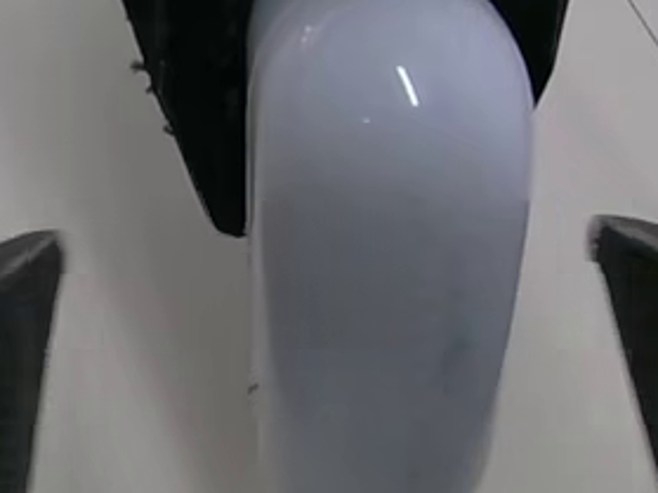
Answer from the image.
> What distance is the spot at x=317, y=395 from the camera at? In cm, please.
8.7 centimeters
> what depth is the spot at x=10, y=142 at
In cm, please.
19.6 centimeters
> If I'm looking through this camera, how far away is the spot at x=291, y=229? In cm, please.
8.0 centimeters
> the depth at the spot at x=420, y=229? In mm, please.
78 millimeters
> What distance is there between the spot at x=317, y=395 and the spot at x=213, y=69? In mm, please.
35 millimeters
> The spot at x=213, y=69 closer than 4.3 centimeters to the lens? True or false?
false
